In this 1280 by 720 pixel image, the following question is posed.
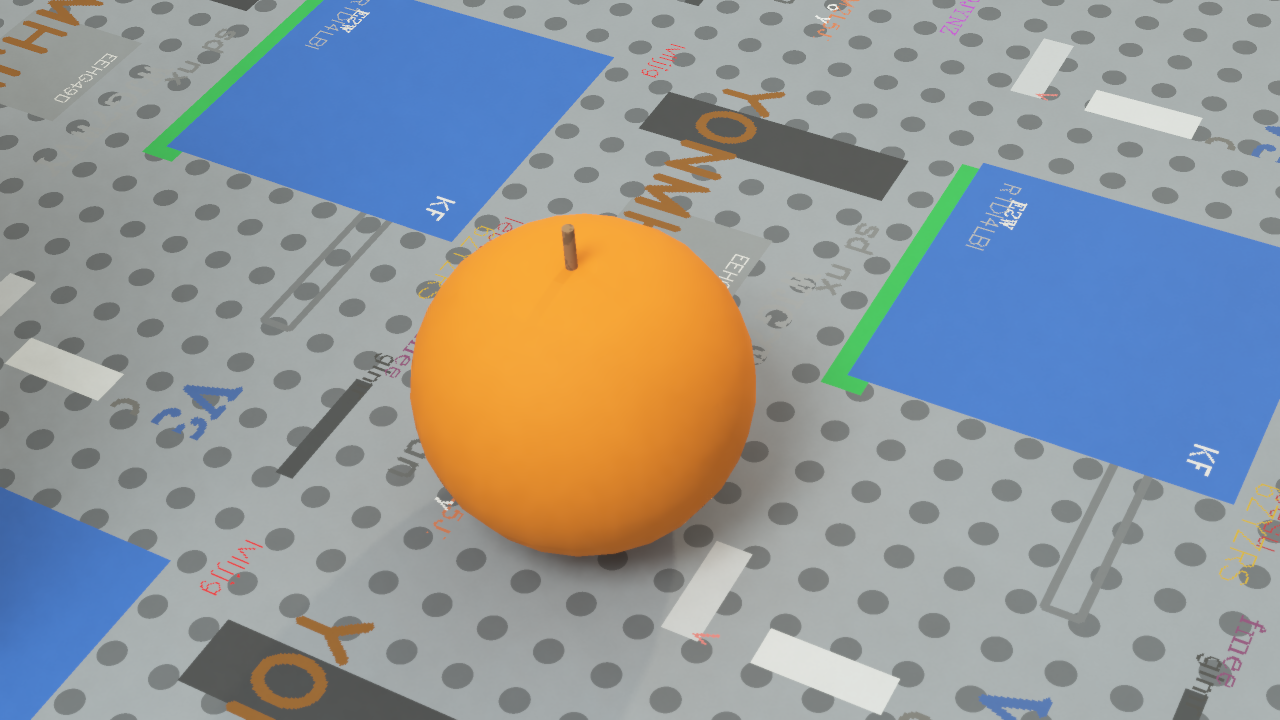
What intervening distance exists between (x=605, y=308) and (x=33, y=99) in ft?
0.789

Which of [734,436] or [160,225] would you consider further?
[160,225]

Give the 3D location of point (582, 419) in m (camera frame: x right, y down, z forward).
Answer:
(-0.011, 0.011, 0.385)

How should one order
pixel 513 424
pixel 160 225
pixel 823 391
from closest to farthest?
pixel 513 424 < pixel 823 391 < pixel 160 225

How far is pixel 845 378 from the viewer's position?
464mm

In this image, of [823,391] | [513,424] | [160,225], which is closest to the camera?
[513,424]

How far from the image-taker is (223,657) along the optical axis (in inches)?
16.40

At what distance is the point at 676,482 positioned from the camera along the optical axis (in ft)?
1.303

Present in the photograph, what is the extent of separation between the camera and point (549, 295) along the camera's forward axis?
0.392 m

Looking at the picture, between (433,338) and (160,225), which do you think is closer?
(433,338)

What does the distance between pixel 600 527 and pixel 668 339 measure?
4.0cm

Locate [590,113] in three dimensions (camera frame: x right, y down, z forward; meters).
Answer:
(-0.013, -0.066, 0.539)

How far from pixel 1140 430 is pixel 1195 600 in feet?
0.158

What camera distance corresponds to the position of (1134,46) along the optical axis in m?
0.548

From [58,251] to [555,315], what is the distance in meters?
0.180

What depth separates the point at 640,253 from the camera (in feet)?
1.318

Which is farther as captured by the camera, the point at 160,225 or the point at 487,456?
the point at 160,225

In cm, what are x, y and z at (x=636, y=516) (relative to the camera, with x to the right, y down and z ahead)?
(-0.1, 3.1, 39.8)

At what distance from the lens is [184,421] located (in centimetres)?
46.5

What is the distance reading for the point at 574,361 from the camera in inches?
15.19

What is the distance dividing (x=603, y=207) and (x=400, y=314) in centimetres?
6.1

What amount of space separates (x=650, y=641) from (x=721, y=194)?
143mm

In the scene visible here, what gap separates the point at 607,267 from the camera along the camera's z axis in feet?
1.302
